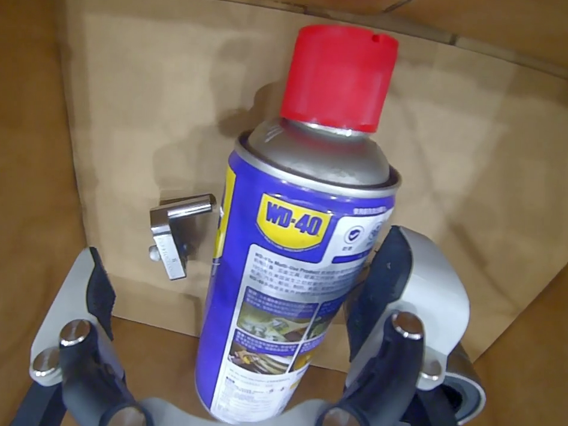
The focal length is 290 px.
To fit around the blue cylindrical metal spray can, the fingers should spread 5.6 cm.
The range from the camera to the blue cylindrical metal spray can is 9.5 cm.
